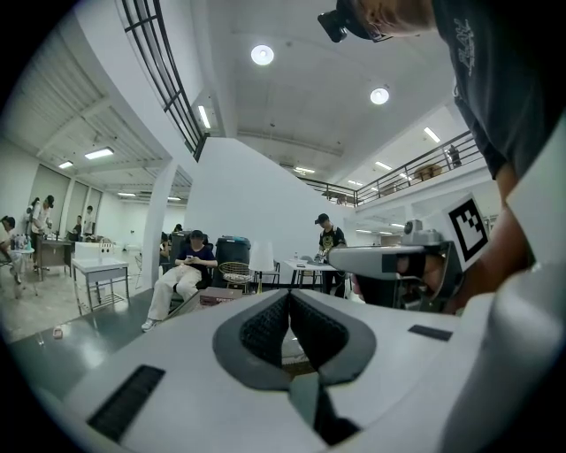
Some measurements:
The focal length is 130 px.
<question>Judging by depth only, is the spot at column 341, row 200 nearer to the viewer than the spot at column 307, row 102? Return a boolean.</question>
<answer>false</answer>
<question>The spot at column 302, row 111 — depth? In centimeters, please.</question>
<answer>436cm</answer>
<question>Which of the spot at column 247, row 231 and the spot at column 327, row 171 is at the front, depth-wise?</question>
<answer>the spot at column 247, row 231</answer>
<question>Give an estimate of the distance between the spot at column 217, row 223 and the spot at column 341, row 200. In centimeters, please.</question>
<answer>507cm</answer>
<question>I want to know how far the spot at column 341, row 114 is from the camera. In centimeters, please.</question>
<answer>419cm</answer>
